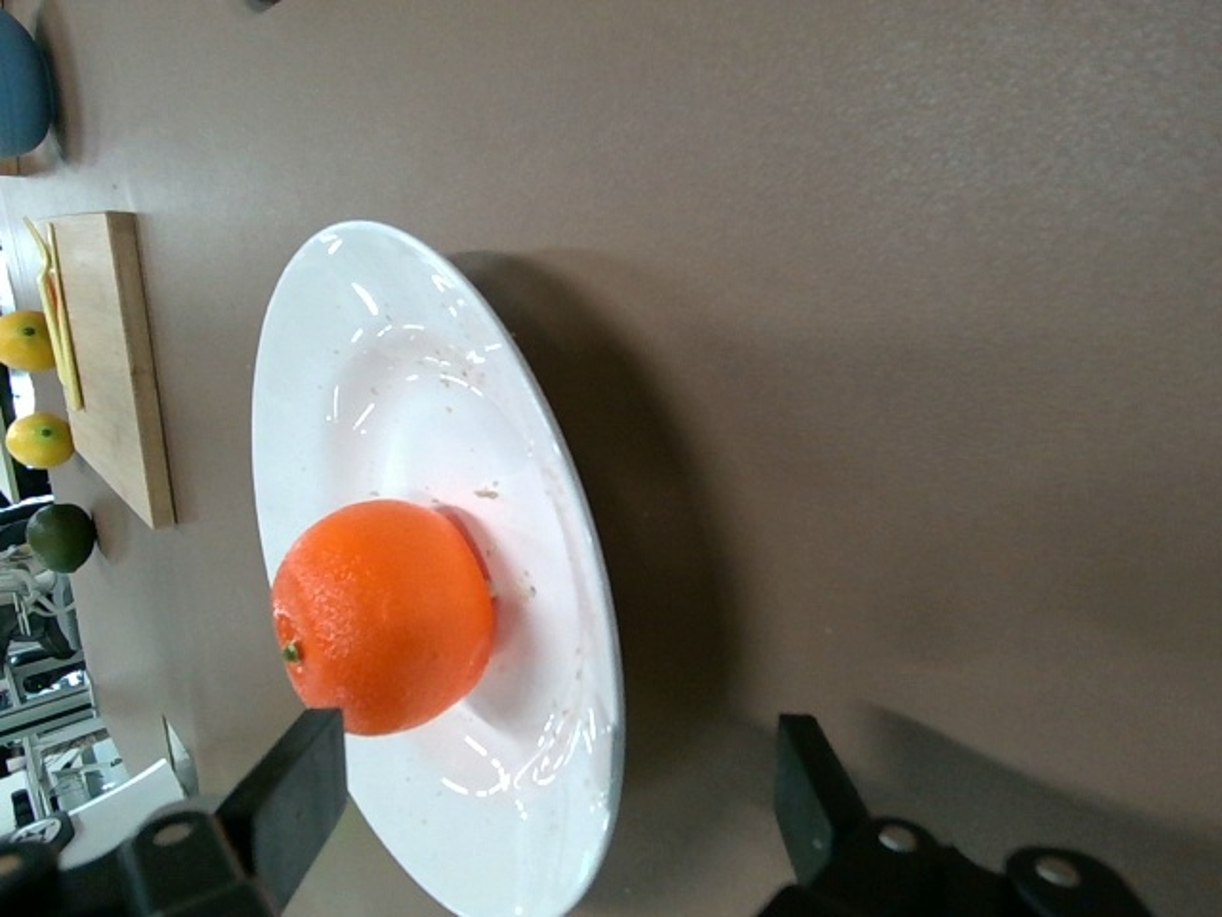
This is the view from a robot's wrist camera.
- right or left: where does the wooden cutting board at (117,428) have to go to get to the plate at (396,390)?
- right
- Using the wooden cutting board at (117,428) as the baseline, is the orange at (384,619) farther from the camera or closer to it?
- closer
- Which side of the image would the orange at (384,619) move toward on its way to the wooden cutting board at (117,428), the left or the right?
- left
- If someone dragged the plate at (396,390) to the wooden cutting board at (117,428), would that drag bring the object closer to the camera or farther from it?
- farther
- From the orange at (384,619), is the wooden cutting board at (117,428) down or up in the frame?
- up
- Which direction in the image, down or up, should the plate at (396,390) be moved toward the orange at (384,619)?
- down
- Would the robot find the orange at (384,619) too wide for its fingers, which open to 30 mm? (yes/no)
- yes
